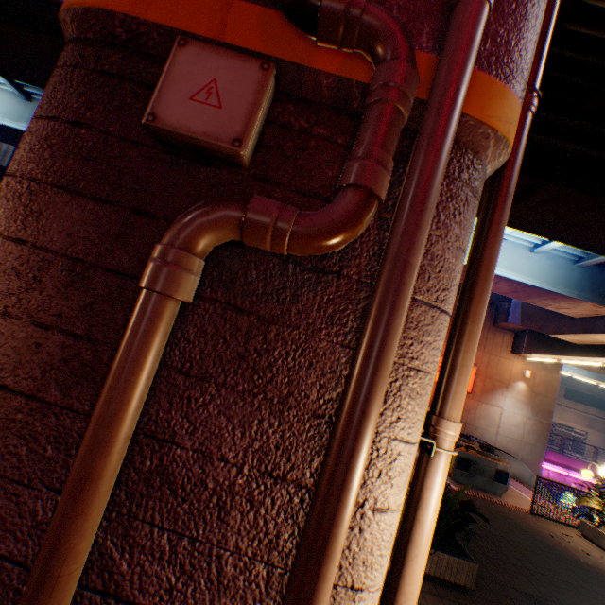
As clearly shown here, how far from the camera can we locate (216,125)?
170 cm

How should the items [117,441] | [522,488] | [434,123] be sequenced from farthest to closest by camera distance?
[522,488], [434,123], [117,441]

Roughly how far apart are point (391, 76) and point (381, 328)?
51.6 inches

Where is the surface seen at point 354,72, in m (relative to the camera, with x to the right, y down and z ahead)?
(0.33, -1.43, 1.88)

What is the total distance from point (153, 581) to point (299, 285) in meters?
1.73

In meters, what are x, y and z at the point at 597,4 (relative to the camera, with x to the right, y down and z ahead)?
(4.61, -4.65, 4.72)

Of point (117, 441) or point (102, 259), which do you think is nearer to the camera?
point (117, 441)

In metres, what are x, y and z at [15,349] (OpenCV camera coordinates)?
(-1.62, 0.26, 1.71)

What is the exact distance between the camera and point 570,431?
42.5 m

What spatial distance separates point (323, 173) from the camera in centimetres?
186

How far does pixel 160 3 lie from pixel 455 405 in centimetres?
329

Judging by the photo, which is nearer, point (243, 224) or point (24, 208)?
point (243, 224)

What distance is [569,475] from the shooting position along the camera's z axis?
71.8 feet

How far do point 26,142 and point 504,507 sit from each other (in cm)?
1325

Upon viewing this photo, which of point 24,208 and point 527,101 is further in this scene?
point 527,101

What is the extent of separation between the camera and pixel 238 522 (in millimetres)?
1604

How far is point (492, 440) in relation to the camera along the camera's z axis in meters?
18.1

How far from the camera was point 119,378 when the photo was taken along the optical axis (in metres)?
1.37

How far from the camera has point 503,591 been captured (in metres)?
5.13

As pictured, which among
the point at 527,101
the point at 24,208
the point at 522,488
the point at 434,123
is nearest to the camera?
the point at 434,123

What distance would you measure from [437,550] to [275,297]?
560cm

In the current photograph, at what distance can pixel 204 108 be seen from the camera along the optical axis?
5.62ft

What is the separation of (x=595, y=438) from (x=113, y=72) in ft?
202
